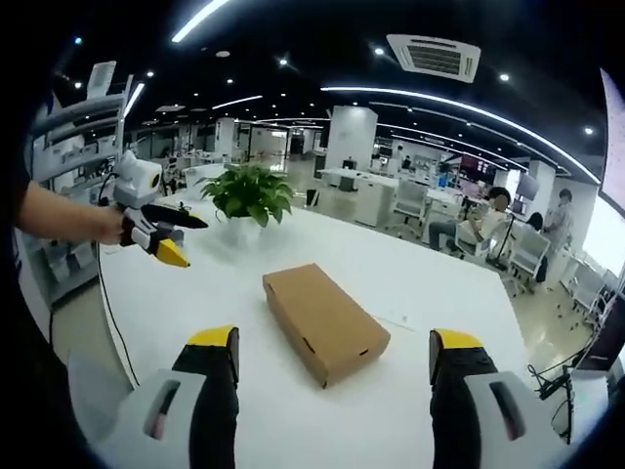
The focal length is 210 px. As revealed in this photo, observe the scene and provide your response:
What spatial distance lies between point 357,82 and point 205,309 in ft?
13.951

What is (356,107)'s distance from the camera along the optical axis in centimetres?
478.0

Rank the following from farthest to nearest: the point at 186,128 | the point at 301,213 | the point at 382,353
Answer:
the point at 186,128
the point at 301,213
the point at 382,353

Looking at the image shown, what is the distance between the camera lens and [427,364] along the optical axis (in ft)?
1.238

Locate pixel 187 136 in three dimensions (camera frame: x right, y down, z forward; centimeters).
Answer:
(-462.2, -335.8, 498.0)

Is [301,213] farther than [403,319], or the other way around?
[301,213]

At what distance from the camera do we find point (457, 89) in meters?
2.213

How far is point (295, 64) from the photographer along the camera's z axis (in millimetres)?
2587

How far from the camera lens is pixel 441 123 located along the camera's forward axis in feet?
14.969

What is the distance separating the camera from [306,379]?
0.335 meters

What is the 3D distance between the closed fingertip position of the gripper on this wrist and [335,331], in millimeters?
258

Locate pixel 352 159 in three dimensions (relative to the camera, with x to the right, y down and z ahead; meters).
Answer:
(0.647, -2.147, 5.322)

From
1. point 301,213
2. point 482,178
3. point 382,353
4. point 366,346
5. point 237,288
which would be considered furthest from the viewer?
point 482,178

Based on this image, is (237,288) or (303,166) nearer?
(237,288)

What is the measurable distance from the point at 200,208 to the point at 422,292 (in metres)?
1.277

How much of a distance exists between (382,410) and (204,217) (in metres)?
1.152

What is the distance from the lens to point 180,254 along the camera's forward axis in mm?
208

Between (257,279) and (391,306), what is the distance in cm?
41.4

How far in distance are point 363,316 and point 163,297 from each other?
1.819 ft

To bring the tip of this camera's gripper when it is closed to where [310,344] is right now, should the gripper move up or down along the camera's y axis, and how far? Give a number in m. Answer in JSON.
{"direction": "down", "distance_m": 0.129}

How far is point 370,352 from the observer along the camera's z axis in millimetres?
337

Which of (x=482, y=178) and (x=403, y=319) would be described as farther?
(x=482, y=178)

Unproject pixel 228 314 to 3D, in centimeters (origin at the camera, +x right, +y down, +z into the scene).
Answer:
(-25.7, 19.4, 45.7)

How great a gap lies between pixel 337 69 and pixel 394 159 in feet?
10.585

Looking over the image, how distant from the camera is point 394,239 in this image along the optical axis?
1035 millimetres

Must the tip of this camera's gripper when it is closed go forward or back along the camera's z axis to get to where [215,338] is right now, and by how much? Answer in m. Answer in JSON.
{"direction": "back", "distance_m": 0.040}

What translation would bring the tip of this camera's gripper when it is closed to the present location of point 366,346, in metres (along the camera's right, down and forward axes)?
(0.058, 0.139, 0.202)
